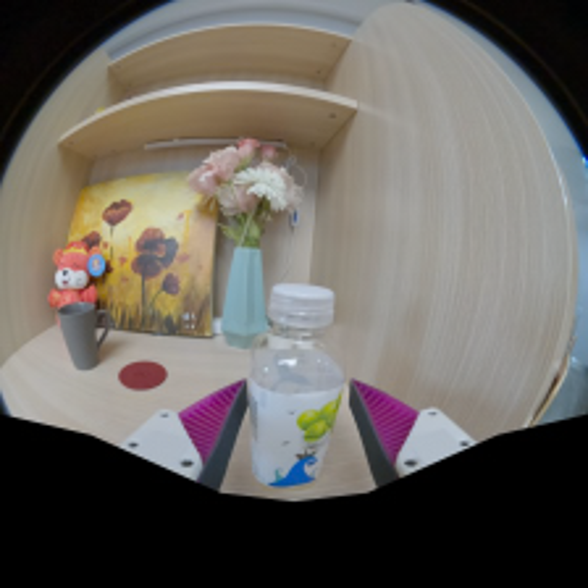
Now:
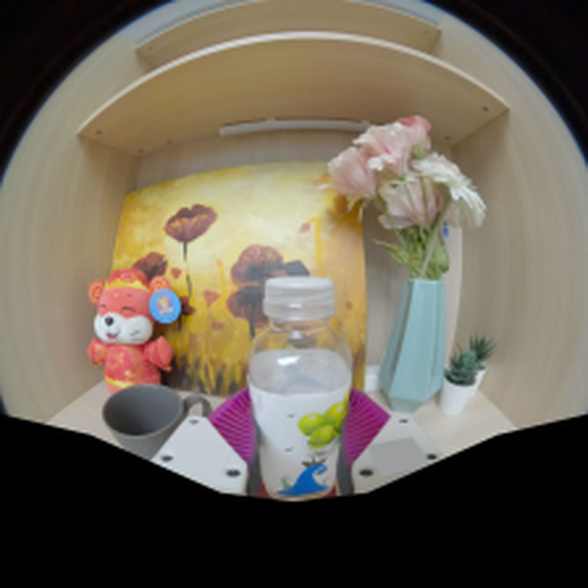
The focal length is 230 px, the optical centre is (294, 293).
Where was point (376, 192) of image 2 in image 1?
[215, 193]
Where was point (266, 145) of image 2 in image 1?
[172, 157]
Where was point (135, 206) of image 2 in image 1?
[86, 198]
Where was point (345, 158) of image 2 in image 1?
[196, 172]
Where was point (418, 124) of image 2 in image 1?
[247, 145]
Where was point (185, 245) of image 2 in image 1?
[112, 227]
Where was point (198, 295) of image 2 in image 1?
[116, 259]
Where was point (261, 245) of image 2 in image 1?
[154, 227]
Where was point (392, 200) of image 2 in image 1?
[223, 197]
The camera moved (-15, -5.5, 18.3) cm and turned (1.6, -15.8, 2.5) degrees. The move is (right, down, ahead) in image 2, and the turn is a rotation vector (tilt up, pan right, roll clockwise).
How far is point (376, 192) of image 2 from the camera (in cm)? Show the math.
Match in image 1: (215, 193)
Lens distortion: too large to triangulate
Depth by eye ≈ 26.0 cm
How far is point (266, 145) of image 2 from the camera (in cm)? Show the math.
Match in image 1: (172, 157)
Lens distortion: too large to triangulate
Depth by eye ≈ 38.1 cm
